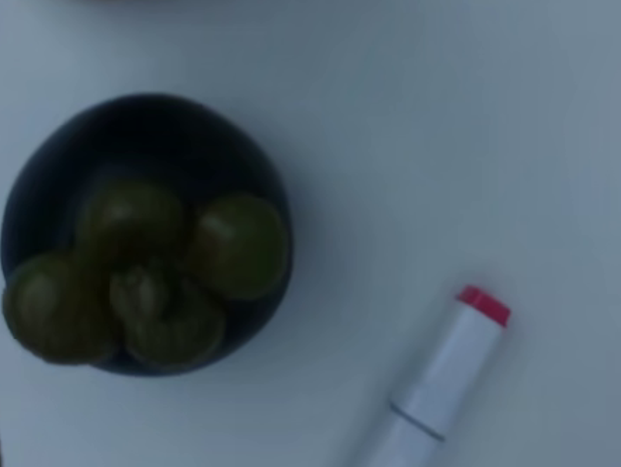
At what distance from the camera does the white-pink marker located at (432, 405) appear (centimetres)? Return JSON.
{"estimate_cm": 24.2}

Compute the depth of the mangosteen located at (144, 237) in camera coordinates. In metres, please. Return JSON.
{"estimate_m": 0.171}

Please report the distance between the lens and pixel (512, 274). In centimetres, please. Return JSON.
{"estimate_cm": 24.8}

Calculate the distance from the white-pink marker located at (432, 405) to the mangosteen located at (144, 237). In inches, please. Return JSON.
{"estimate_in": 4.3}

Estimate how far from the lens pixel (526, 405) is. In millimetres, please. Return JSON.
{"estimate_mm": 249}

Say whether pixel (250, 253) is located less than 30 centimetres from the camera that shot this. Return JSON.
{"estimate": true}

